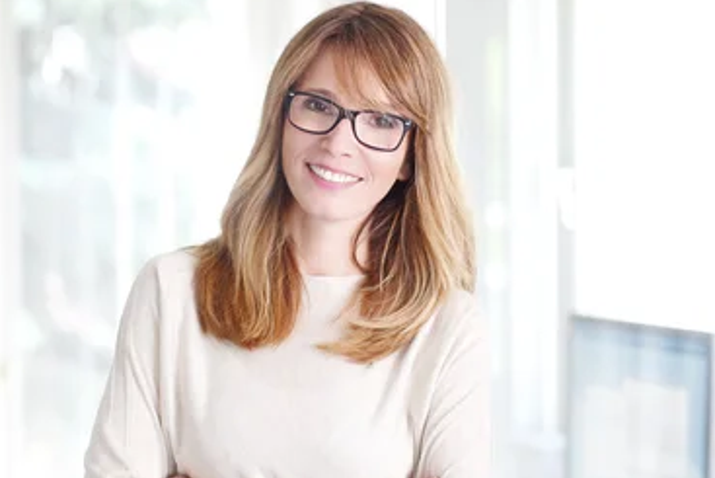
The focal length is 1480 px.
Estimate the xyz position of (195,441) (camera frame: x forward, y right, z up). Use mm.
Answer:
(1810, -198, -249)

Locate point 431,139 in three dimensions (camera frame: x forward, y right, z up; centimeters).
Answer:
(187, 9, 12)

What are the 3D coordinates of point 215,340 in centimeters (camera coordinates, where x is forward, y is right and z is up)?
(182, -18, -12)

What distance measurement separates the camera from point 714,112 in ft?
8.15

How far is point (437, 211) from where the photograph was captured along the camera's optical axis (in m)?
1.89

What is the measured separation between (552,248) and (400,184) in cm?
62

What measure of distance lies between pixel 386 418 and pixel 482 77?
84 cm

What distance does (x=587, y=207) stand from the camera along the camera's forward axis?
2499mm

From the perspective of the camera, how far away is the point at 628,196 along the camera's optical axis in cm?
250

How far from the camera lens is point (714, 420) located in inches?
95.0

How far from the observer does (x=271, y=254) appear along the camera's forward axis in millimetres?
1883

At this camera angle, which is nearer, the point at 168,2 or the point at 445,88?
the point at 445,88

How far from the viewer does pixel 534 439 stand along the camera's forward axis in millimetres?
2507

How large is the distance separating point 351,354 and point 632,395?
0.80 metres

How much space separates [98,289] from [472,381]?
0.79 metres

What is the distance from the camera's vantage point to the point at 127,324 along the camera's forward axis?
183 cm

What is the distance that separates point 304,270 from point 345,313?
83mm

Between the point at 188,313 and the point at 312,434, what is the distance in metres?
0.22

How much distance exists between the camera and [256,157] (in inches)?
75.2

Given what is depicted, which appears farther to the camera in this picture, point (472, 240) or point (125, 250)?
point (125, 250)

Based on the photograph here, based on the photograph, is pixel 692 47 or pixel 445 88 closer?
pixel 445 88
